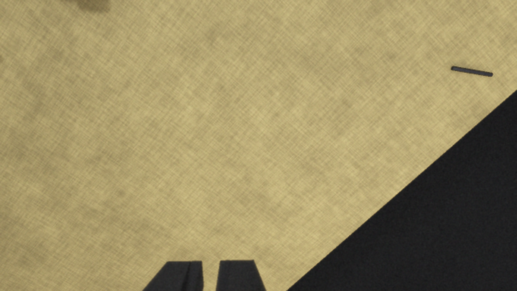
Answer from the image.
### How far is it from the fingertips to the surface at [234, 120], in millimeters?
Around 325mm to the surface at [234, 120].

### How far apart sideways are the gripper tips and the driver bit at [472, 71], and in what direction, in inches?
My estimate is 9.1in to the right.

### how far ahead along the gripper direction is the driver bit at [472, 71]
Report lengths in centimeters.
31.5cm ahead.

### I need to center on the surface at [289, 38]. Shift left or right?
Looks like right.

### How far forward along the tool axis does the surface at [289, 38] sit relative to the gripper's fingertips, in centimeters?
Approximately 31.6cm.

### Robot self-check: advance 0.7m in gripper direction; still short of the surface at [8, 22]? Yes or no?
no

